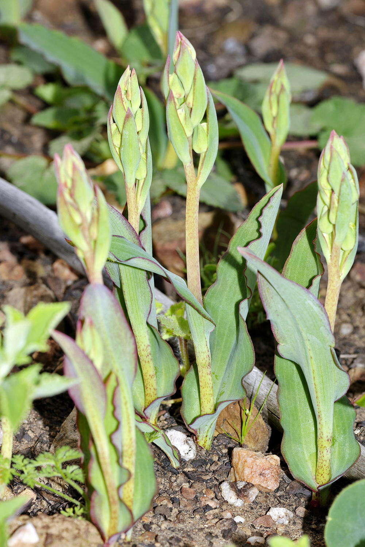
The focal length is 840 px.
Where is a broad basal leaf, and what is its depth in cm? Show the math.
Location: (296, 382)
Endpoints: (301, 231), (312, 487)
Size in the image = √((312 - 301)² + (487 - 231)²) = 256 px
True size ≈ 9.8 cm
Depth = focal length × true size / size in the image = 840 × 9.8 / 256 = 32.2 cm
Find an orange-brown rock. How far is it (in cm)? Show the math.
Location: (235, 423)
Endpoints: (221, 412), (268, 442)
Size in the image = √((268 - 221)² + (442 - 412)²) = 56 px
True size ≈ 2.4 cm
Depth = focal length × true size / size in the image = 840 × 2.4 / 56 = 36.0 cm
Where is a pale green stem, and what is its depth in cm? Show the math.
Location: (197, 285)
Endpoints: (188, 165), (201, 445)
Size in the image = √((201 - 188)² + (445 - 165)²) = 280 px
True size ≈ 10.7 cm
Depth = focal length × true size / size in the image = 840 × 10.7 / 280 = 32.1 cm
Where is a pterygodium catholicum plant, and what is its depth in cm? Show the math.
Location: (136, 255)
Endpoints: (179, 32), (205, 446)
Size in the image = √((205 - 179)² + (446 - 32)²) = 415 px
True size ≈ 15.9 cm
Depth = focal length × true size / size in the image = 840 × 15.9 / 415 = 32.2 cm
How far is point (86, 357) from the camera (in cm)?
26.1
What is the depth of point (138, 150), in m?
0.301
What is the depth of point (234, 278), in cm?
32.9
